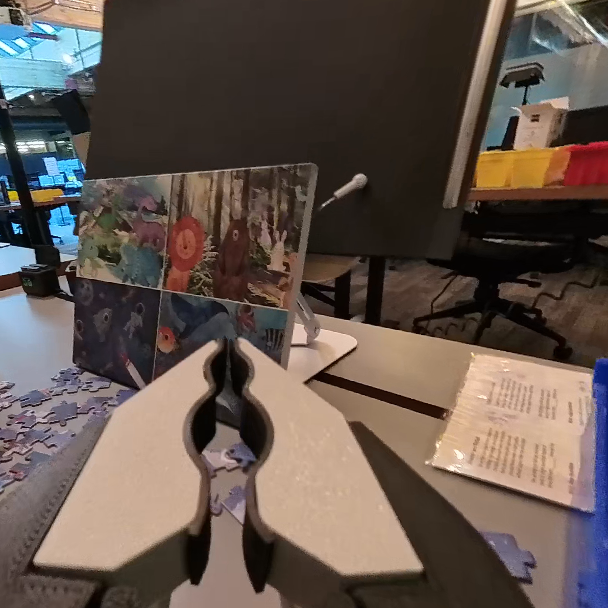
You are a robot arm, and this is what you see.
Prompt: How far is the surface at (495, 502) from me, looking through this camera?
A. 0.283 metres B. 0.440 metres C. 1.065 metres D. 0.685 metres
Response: A. 0.283 metres

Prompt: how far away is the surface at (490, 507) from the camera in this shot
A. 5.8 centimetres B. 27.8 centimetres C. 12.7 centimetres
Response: B. 27.8 centimetres

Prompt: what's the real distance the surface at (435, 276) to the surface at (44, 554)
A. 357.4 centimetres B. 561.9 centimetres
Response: A. 357.4 centimetres

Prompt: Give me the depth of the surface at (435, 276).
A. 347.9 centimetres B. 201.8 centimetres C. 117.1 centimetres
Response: A. 347.9 centimetres

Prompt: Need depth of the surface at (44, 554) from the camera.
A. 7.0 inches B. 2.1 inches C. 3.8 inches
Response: B. 2.1 inches

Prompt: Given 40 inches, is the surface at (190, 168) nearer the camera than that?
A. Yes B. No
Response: A. Yes

